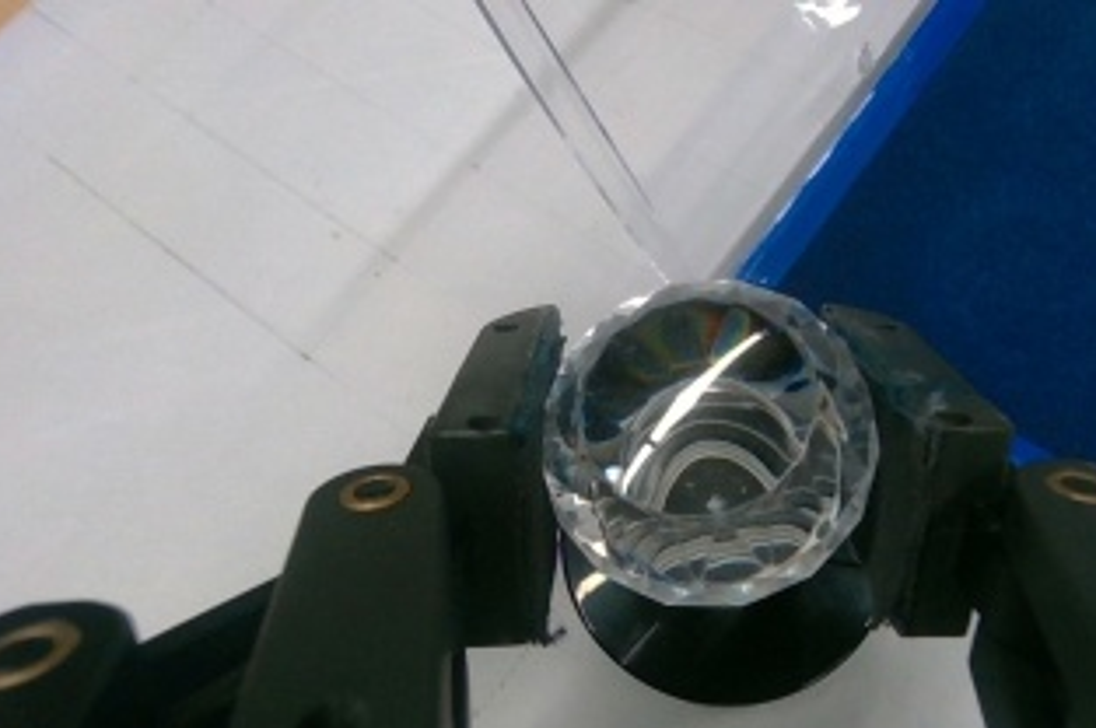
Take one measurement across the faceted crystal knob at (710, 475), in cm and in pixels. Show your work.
True size ≈ 4.1 cm
Endpoints: (710, 285), (710, 603)
Size in pixels = 603 - 285 = 318 px
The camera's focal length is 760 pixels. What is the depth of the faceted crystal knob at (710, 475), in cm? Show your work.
Depth = focal length · true size / size in pixels = 760 · 4.1 / 318 = 9.8 cm
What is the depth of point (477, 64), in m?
0.19
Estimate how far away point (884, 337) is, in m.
0.10
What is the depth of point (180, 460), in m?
0.17
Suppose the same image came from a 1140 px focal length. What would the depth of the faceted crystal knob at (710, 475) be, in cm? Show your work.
Depth = focal length · true size / size in pixels = 1140 · 4.1 / 318 = 14.7 cm
